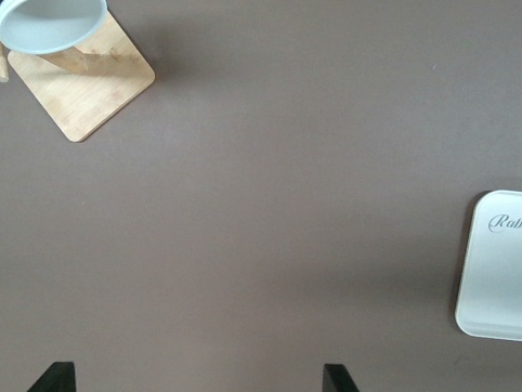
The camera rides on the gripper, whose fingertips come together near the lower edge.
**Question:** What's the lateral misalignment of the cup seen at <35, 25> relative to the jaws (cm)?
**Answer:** 14.4 cm to the left or so.

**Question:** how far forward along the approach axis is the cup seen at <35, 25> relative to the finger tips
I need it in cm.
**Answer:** Still 19.1 cm.

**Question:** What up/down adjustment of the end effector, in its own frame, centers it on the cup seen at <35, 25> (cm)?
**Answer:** Shift 21.0 cm up.

